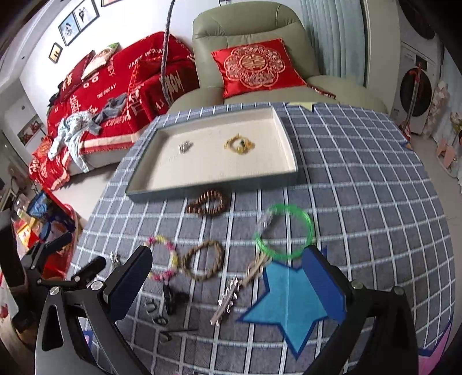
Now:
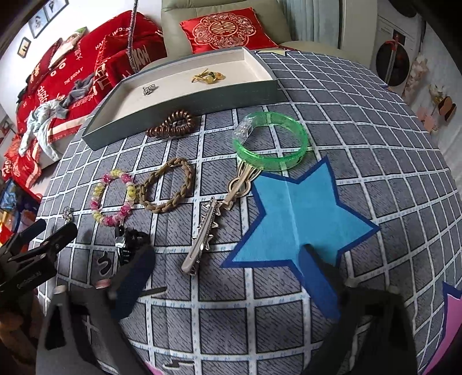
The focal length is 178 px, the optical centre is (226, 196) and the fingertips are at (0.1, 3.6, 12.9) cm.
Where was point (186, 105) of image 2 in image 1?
[219, 187]
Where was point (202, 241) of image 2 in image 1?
[225, 307]
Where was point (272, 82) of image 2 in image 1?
[295, 170]
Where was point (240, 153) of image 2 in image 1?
[258, 244]
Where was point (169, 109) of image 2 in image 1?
[204, 188]
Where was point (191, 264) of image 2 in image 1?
[217, 319]
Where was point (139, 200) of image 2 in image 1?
[181, 267]
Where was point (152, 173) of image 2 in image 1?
[192, 249]
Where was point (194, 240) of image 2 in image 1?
[220, 305]
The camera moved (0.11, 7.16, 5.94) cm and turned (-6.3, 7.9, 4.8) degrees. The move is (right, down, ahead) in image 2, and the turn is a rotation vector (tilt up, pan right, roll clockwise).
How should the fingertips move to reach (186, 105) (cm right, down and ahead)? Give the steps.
In image 1: (219, 187)
Lens distortion: too large to triangulate
Estimated depth ≈ 19.2 cm
Right of the camera ≈ -4.8 cm
Down from the camera ≈ -11.1 cm
From the fingertips = (right, down, depth) - fingertips = (-4.8, -11.1, 19.2) - (0.1, 3.6, 12.9) = (-4.9, -14.7, 6.3) cm
Between the fingers? no
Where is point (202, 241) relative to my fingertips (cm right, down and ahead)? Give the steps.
In image 1: (225, 307)
Lens distortion: too large to triangulate
Estimated depth ≈ 12.7 cm
Right of the camera = (x - centre x) · depth / focal length = (202 - 226) · 12.7 / 178 = -1.7 cm
Down from the camera = (y - centre y) · depth / focal length = (241 - 196) · 12.7 / 178 = 3.2 cm
From the fingertips = (right, down, depth) - fingertips = (-1.7, 3.2, 12.7) - (0.1, 3.6, 12.9) = (-1.8, -0.4, -0.2) cm
Between the fingers? yes
